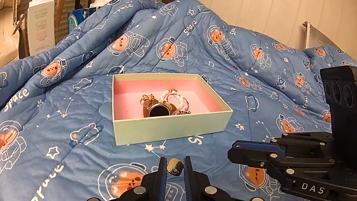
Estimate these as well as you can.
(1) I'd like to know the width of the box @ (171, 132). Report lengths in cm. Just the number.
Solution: 21.6
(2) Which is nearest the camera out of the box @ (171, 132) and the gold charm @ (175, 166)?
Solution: gold charm
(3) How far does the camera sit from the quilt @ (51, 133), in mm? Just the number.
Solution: 190
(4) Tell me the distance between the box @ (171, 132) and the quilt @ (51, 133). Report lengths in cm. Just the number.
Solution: 20.3
